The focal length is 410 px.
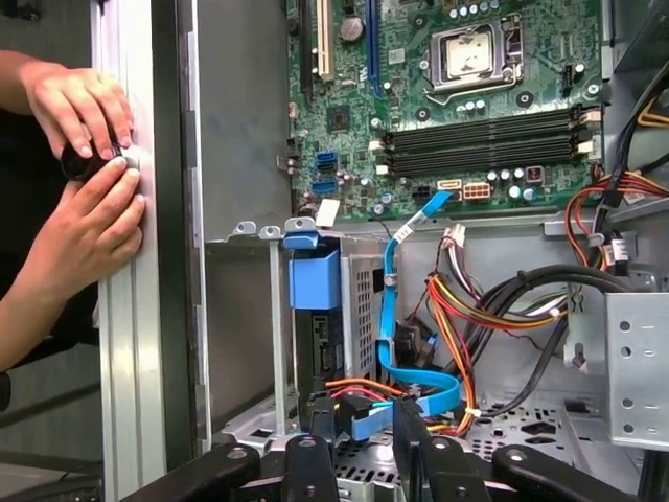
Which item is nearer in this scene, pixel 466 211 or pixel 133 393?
pixel 466 211

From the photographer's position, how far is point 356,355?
232 millimetres

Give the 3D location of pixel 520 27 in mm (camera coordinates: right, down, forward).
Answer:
(139, -171, 306)

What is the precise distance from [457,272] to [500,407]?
0.107m

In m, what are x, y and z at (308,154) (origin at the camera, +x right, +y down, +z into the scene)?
(-0.023, -0.092, 0.374)

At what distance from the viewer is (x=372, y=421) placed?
15.5cm

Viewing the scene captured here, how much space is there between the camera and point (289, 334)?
0.763 ft

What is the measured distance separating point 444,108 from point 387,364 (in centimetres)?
20.6

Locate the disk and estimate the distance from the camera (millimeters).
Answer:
(315, 281), 218 millimeters

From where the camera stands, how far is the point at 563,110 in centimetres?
29.3

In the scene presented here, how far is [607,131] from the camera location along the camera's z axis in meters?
0.293

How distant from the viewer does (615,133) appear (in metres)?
0.291

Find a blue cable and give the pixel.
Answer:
[390, 313]

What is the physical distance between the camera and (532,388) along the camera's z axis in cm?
29.6

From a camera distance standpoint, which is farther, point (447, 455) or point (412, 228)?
point (412, 228)

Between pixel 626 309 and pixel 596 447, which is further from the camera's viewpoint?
pixel 596 447

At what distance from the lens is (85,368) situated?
5.119 feet

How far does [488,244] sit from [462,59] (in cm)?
14.6

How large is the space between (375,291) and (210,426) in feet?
0.425
